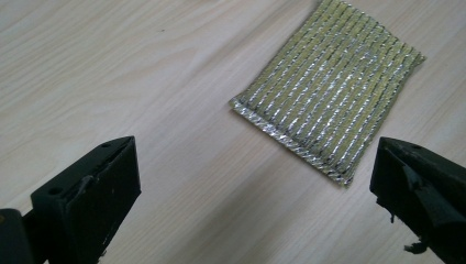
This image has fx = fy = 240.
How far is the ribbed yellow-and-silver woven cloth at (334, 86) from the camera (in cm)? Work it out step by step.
True size ≈ 8.9 cm
Edge pixels: (281, 49), (381, 119)
Size in the image = √((381 - 281)² + (119 - 49)²) = 122 px
Depth = focal length · true size / size in the image = 240 · 8.9 / 122 = 17.5 cm
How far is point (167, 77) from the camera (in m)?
0.179
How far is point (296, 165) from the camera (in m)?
0.161
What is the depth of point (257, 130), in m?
0.168
